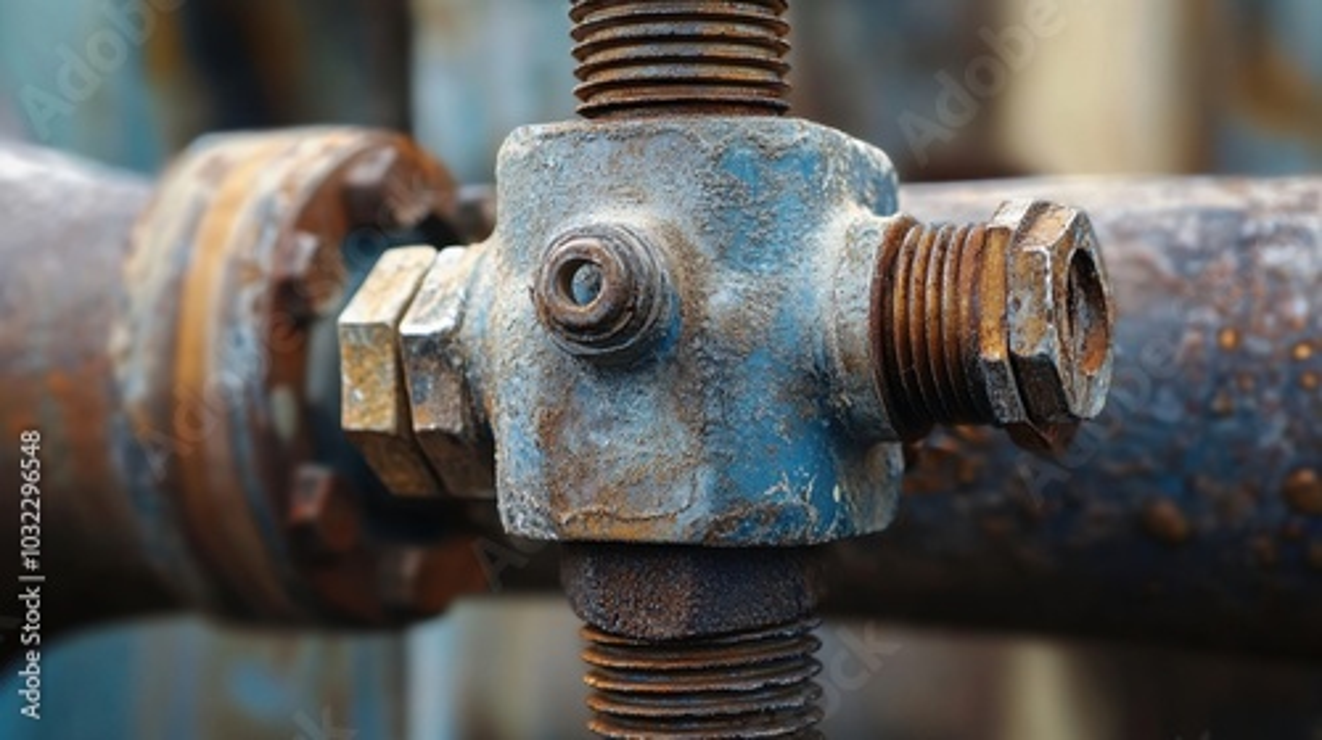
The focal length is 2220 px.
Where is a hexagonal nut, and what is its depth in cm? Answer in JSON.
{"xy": [445, 379], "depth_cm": 43.0}
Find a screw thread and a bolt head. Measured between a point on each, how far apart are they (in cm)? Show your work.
Screw thread: at (929, 326), depth ≈ 39.1 cm
Bolt head: at (1056, 313), depth ≈ 38.3 cm
Gap in the image plane ≈ 2.1 cm
Depth gap = 39.1 - 38.3 = 0.8 cm
Distance = sqrt(gap in the image plane^2 + depth gap^2) = sqrt(2.1^2 + 0.8^2) = 2.2 cm
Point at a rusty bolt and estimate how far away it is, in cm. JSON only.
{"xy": [992, 323], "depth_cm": 38.4}
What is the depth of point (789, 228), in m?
0.402
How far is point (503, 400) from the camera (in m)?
0.412
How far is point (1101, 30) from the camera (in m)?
0.643
